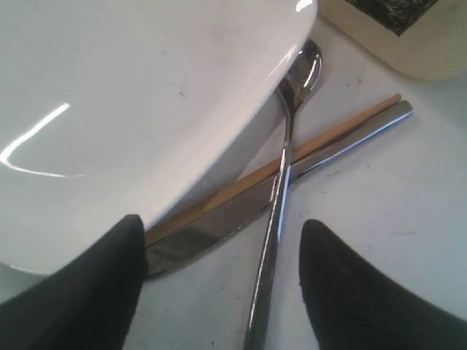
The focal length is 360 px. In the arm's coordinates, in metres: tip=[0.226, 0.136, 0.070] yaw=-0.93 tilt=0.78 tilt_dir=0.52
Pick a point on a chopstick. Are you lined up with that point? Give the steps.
Chopstick: pixel (163, 229)
Spot straight below the gripper: (212, 276)
Gap right in the picture ≈ -0.025 m
Gap up in the picture ≈ 0.021 m
Picture right, in the arm's axes = (cos(yaw), sin(yaw)) = (cos(-0.93), sin(-0.93)) = (0.598, -0.802)
Picture up, in the arm's axes = (-sin(yaw), cos(yaw)) = (0.802, 0.598)
Move = gap right · picture right + gap up · picture up = -0.025 · (0.598, -0.802) + 0.021 · (0.802, 0.598) = (0.002, 0.033) m
Target = tip + move = (0.226, 0.136) + (0.002, 0.033) = (0.228, 0.169) m
Distance to move = √(0.002² + 0.033²) = 0.033 m
Lined up (within 0.02 m)? 0.033 ≥ 0.02, so no
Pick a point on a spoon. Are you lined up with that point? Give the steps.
Spoon: pixel (297, 84)
Spot straight below the gripper: (212, 276)
Gap right in the picture ≈ 0.048 m
Gap up in the picture ≈ 0.115 m
Picture right, in the arm's axes = (cos(yaw), sin(yaw)) = (cos(-0.93), sin(-0.93)) = (0.598, -0.802)
Picture up, in the arm's axes = (-sin(yaw), cos(yaw)) = (0.802, 0.598)
Move = gap right · picture right + gap up · picture up = 0.048 · (0.598, -0.802) + 0.115 · (0.802, 0.598) = (0.121, 0.030) m
Target = tip + move = (0.226, 0.136) + (0.121, 0.030) = (0.347, 0.166) m
Distance to move = √(0.121² + 0.030²) = 0.125 m
Lined up (within 0.02 m)? 0.125 ≥ 0.02, so no
